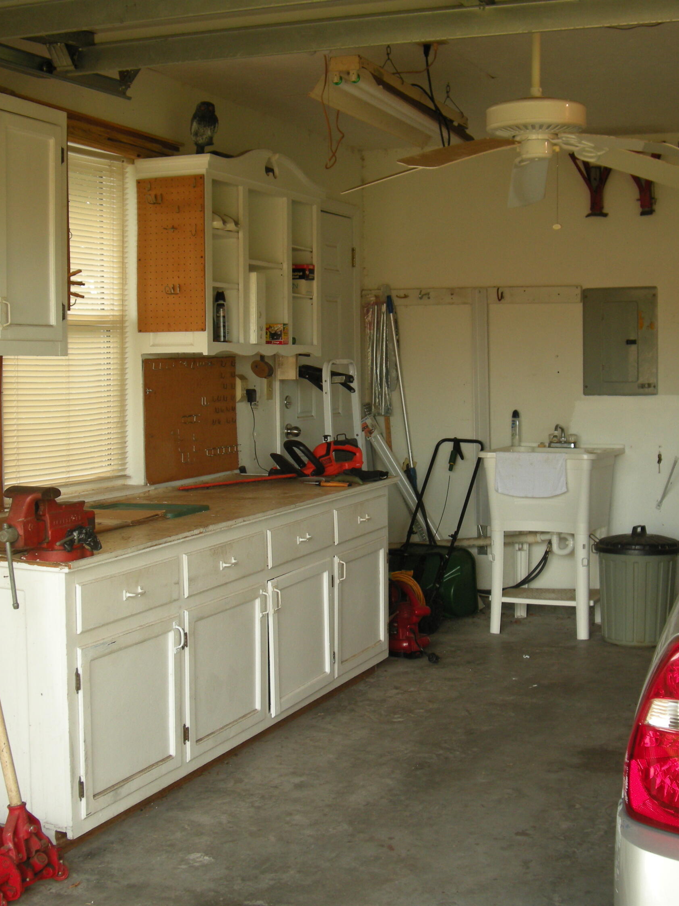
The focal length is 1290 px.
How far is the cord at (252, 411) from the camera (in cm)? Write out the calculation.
Endpoints: (251, 394), (259, 468)
True size ≈ 33.9 cm
Apparent size = √((259 − 251)² + (468 − 394)²) = 74 px
Distance = focal length × true size / apparent size = 1290 × 33.9 / 74 = 591.0 cm
